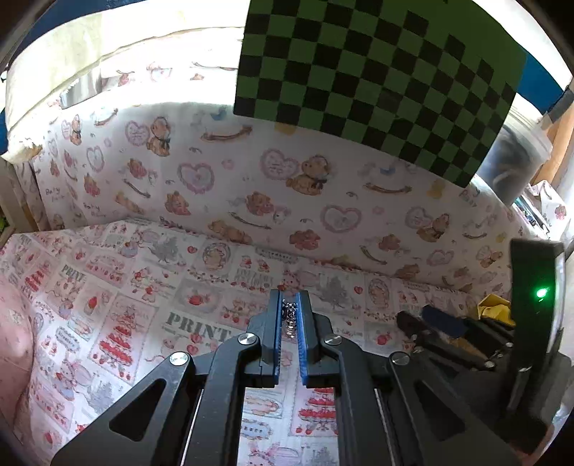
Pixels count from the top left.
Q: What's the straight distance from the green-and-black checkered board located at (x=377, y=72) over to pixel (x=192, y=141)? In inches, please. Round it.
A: 5 in
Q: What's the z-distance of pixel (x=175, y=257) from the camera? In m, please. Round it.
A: 0.20 m
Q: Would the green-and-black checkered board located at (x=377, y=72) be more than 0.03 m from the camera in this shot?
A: Yes
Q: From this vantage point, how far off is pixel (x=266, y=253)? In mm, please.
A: 225 mm
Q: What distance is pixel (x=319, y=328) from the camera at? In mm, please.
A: 89 mm
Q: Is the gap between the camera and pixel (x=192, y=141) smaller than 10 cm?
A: No
